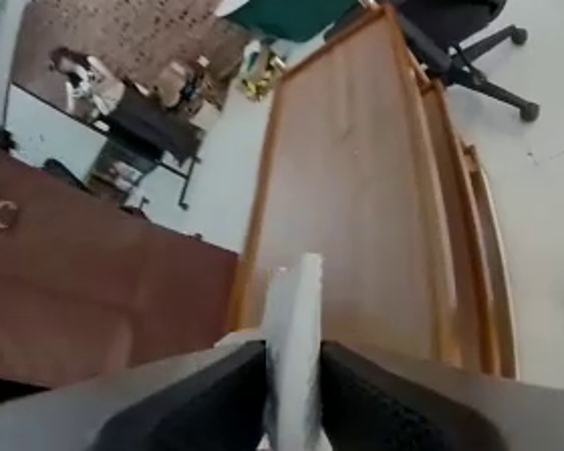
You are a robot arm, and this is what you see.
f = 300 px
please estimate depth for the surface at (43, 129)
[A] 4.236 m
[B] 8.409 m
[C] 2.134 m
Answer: [C] 2.134 m
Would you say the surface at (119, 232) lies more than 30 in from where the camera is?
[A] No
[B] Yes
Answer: [A] No
